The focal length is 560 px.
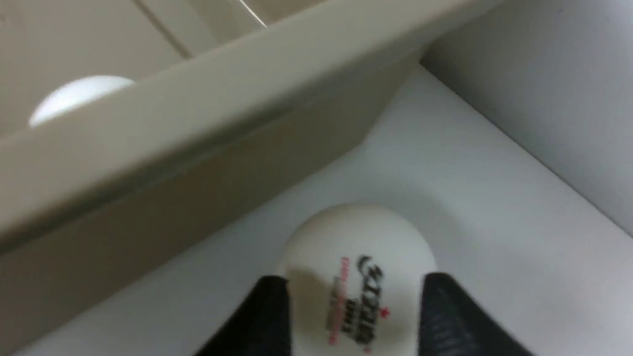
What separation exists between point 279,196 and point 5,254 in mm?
111

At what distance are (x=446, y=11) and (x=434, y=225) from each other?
0.314ft

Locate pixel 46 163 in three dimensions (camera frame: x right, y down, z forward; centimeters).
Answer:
(-2.9, -0.2, 6.3)

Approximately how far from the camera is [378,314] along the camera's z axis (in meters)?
0.120

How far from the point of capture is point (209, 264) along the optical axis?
159mm

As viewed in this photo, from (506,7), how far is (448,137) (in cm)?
4.7

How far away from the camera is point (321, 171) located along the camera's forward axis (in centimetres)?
17.8

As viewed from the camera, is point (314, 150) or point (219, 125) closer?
point (219, 125)

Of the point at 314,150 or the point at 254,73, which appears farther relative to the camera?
the point at 314,150

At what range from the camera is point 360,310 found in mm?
120

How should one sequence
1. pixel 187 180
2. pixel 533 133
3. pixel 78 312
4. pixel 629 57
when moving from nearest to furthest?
1. pixel 187 180
2. pixel 78 312
3. pixel 629 57
4. pixel 533 133

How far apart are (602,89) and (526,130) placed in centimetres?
2.7

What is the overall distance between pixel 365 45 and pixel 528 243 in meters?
0.113

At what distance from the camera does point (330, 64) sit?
0.248 ft

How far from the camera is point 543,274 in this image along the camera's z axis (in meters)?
0.162

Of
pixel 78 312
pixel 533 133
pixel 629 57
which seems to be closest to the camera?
pixel 78 312

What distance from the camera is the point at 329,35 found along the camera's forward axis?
0.078 meters

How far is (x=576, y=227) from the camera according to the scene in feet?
0.564

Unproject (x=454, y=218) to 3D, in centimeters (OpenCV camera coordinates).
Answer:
(4.2, 1.2, 17.2)

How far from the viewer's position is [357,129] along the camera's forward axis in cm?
15.6

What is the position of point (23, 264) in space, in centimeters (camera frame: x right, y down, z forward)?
(-4.8, 1.4, 9.6)

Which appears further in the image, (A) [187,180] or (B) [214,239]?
(B) [214,239]

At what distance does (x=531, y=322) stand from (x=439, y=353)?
0.215 ft
